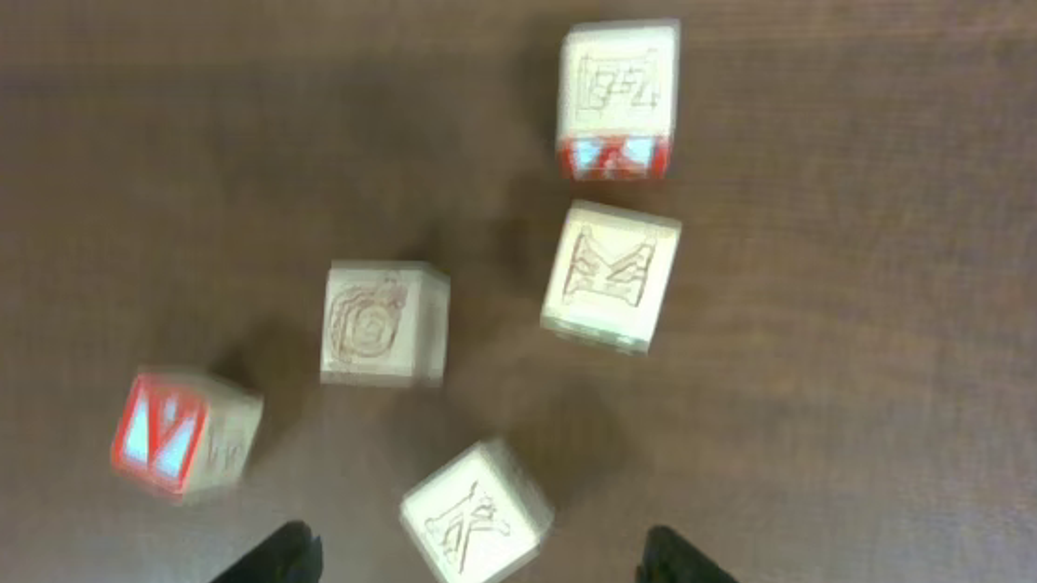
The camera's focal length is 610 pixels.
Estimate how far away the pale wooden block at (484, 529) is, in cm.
16.4
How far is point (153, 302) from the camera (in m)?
0.233
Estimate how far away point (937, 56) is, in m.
0.177
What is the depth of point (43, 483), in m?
0.237
